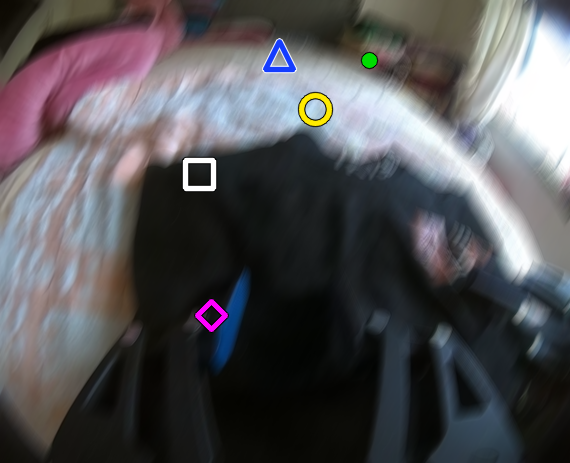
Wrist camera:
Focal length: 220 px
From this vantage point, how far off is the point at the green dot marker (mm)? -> Estimated at 1089 mm.
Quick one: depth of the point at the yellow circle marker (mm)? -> Maybe 329 mm.
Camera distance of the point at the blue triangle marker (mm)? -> It's 772 mm away.
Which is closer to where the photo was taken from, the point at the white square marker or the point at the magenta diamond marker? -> Should be the point at the magenta diamond marker.
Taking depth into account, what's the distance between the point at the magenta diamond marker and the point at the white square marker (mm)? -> Straight line: 106 mm.
